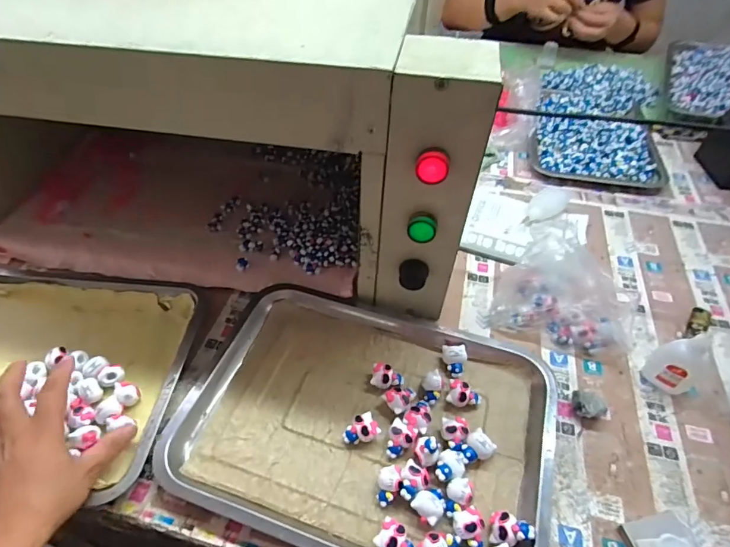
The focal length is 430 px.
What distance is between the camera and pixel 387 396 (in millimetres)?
440

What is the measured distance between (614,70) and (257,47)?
797mm

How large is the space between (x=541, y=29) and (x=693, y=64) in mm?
332

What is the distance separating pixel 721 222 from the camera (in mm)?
639

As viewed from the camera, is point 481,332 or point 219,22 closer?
point 219,22

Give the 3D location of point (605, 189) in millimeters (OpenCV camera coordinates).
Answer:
(371, -126, 704)

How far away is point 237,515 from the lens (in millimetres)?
355

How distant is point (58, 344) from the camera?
47.6 centimetres

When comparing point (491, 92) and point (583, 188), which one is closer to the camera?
point (491, 92)

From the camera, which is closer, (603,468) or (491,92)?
(491,92)

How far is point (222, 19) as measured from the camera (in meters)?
0.404

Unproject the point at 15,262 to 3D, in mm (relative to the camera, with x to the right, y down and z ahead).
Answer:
(-476, -14, 569)

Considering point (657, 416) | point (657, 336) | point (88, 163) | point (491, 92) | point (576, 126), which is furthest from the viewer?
point (576, 126)

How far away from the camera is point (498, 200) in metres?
0.689

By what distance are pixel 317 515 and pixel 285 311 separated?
0.229 metres

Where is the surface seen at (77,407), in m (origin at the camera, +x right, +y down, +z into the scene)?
(-0.286, 0.134, 0.408)

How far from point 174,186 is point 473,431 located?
1.883 ft

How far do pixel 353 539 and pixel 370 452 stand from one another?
0.080 meters

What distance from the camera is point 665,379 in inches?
18.36

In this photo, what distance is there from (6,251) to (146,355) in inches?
11.48

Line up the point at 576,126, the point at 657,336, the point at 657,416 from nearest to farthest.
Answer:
the point at 657,416
the point at 657,336
the point at 576,126

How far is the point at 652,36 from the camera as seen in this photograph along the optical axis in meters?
1.017

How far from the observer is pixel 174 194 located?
2.218ft
